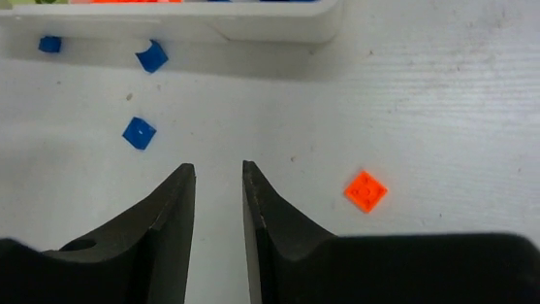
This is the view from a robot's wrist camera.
Splitting the image down the middle and listing items per half, on which half's list, right or left, does the orange lego at (364, 191) appear?
[a] right [b] left
[a]
If this photo were rotated 90 degrees counterclockwise, would the orange lego at (364, 191) end up nearer the bottom or top?
[a] bottom [b] top
[b]
If you swept your eyes up from the bottom edge of the picture, which of the orange lego at (364, 191) or the blue lego at (140, 132) would you come to first?
[a] the blue lego [b] the orange lego
[b]
